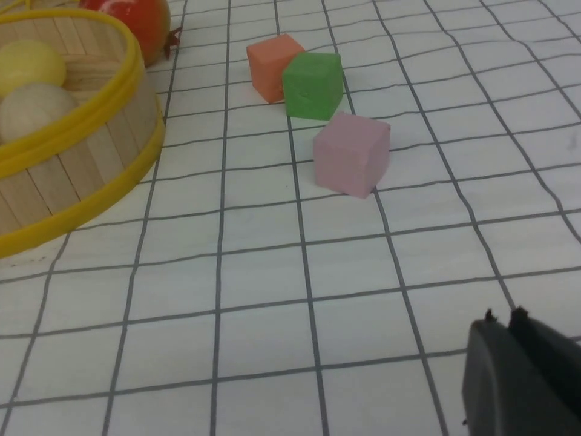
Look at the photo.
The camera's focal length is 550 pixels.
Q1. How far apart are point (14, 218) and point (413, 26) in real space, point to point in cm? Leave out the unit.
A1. 38.7

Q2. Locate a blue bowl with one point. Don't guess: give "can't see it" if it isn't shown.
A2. can't see it

